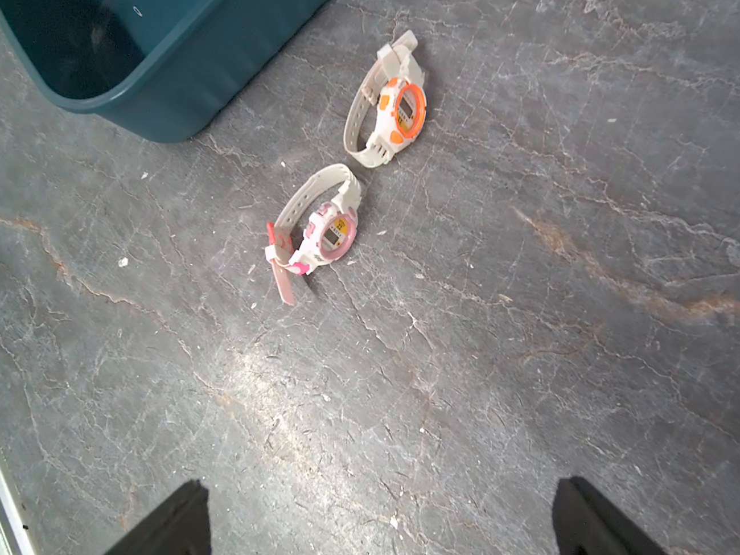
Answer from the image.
- Does a 7.8 in forward stroke of the gripper leave the fingertips short of the orange-and-white watch near (x=394, y=109)?
[A] Yes
[B] No
- B
- Is the end effector's horizontal position to the right of the pink-and-white watch near (x=323, y=229)?
[A] No
[B] Yes
- B
- Measured from the camera's view, what's the offset of the orange-and-white watch near (x=394, y=109) from the pink-and-white watch near (x=323, y=229) in left/right, up/down and forward/back?
[A] 1.5 in to the left, 2.3 in up and 0.0 in back
[B] 1.5 in to the right, 2.3 in down and 0.0 in back
[C] 1.5 in to the right, 2.3 in up and 0.0 in back
[D] 1.5 in to the left, 2.3 in down and 0.0 in back
- C
